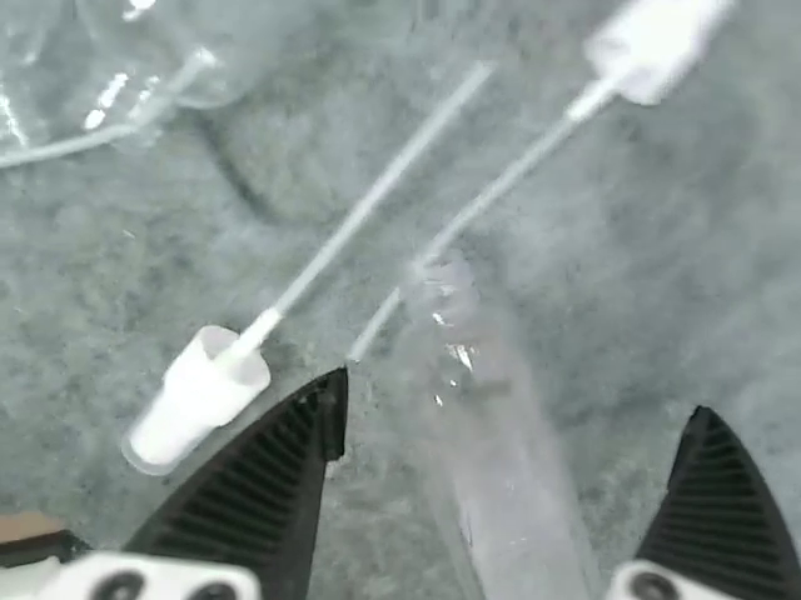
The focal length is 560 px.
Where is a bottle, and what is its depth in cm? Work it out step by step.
Position in the image: (468, 411)
Edge pixels: (415, 466), (545, 416)
Size in the image = √((545 − 415)² + (466 − 416)²) = 139 px
True size ≈ 4.7 cm
Depth = focal length × true size / size in the image = 560 × 4.7 / 139 = 18.9 cm
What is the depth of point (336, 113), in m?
0.16
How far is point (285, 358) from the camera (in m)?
0.17
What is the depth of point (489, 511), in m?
0.20
